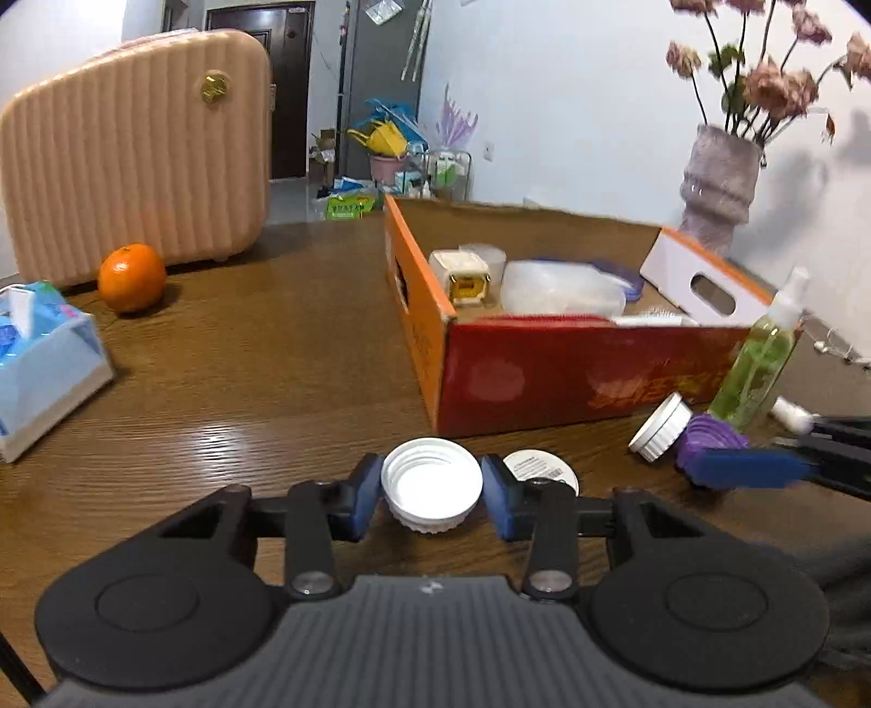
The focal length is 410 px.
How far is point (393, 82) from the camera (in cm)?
237.9
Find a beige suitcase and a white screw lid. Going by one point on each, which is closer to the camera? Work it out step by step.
Beige suitcase: pixel (136, 158), depth ≈ 26.1 cm
White screw lid: pixel (431, 482), depth ≈ 14.8 cm
Compare the depths: 14.8 < 26.1
Closer to the camera: white screw lid
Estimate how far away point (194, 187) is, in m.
0.304
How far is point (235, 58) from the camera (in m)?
0.248
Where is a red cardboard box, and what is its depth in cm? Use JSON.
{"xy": [572, 371], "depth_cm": 19.9}
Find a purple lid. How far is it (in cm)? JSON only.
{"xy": [708, 436], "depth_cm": 20.0}
